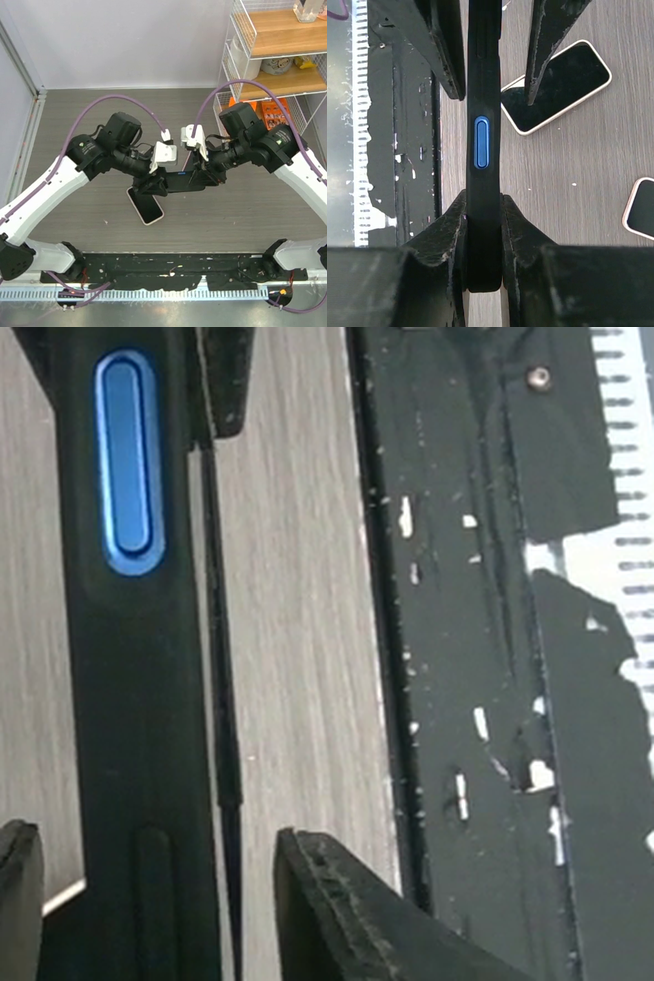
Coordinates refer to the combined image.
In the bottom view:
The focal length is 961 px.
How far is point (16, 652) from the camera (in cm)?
40.0
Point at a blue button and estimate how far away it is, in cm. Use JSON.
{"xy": [129, 458], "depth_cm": 8.1}
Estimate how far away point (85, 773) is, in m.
0.08
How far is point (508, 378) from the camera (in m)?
0.43
